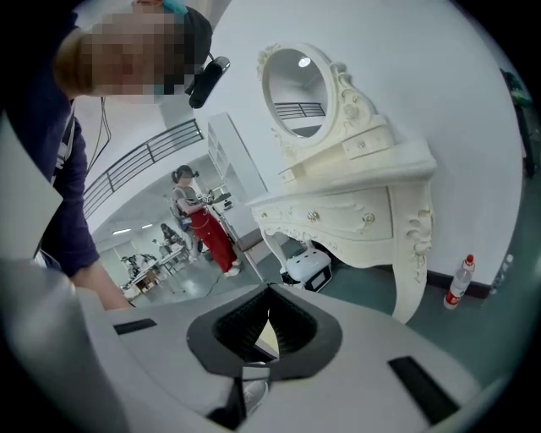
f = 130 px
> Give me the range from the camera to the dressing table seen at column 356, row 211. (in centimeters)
Estimated at 23.9 centimeters.
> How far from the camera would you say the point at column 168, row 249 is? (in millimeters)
The depth is 3078 millimeters.
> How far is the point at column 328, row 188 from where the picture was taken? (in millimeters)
That's 255 millimeters.
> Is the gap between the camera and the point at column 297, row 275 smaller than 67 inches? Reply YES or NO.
YES.
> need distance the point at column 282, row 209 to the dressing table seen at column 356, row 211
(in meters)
My estimate is 0.350 meters.
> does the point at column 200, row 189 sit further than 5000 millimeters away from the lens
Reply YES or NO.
NO.
